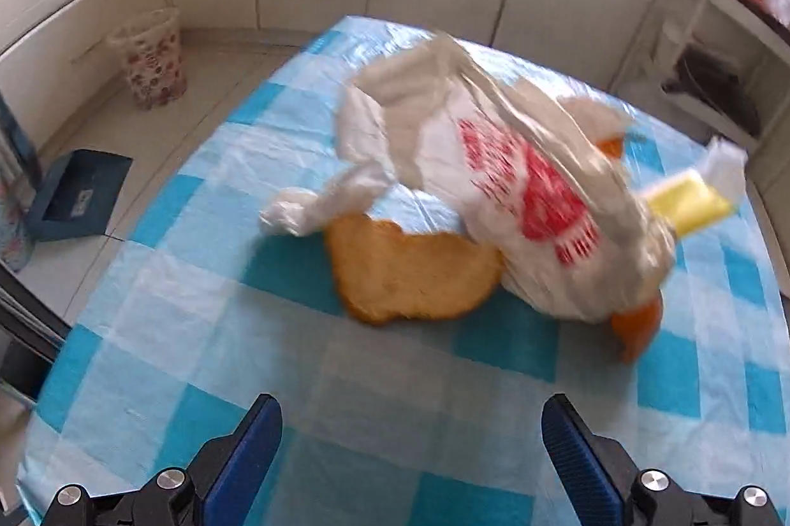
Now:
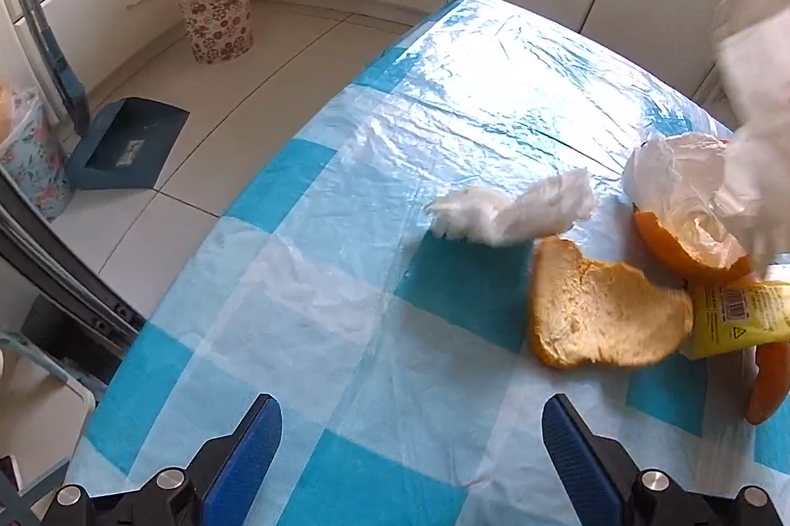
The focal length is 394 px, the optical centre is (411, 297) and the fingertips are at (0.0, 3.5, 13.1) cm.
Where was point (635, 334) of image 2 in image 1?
[453, 289]
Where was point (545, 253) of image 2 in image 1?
[339, 230]
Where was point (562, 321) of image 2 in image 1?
[376, 285]
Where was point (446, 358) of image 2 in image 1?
[278, 325]
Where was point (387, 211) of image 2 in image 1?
[240, 220]
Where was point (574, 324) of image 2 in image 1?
[389, 286]
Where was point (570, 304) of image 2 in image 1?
[383, 269]
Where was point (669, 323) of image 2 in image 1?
[483, 275]
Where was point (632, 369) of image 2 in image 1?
[450, 320]
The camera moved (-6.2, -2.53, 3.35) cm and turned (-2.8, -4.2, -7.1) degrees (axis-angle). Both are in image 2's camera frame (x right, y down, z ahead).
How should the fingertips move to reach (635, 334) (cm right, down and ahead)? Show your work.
Same point in image 1: (453, 289)
Lens distortion: too large to triangulate
Depth: about 15.0 cm
Right of the camera: about 9.7 cm
Down from the camera: about 1.6 cm
From the fingertips = (right, down, depth) - fingertips = (9.7, 1.6, 15.0) - (0.0, 3.5, 13.1) = (9.7, -1.9, 1.9) cm
Between the fingers? no
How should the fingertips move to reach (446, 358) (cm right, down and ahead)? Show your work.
Same point in image 1: (278, 325)
Lens distortion: small
Corrected for the turn = (278, 325) rotated by (2.8, 4.2, 7.1) degrees = (308, 291)
Parallax in x = 308 - 446 = -138 px
Pixels from centre = 308 - 411 = -103 px
Depth = (focal length * move right - pixels from centre * move ahead) / parallax = (394 * (-6.2) - (-103) * 3.35) / (-138) = (-2442.8 - (-345.05)) / (-138) = -2097.75 / (-138) = 15.2 cm
Right of the camera = (x - centre x) * depth / focal length = (446 - 411) * 15.2 / 394 = 1.4 cm
Down from the camera = (y - centre y) * depth / focal length = (358 - 297) * 15.2 / 394 = 2.4 cm
From the fingertips = (right, down, depth) - fingertips = (1.4, 2.4, 15.2) - (0.0, 3.5, 13.1) = (1.4, -1.1, 2.1) cm
Between the fingers? no
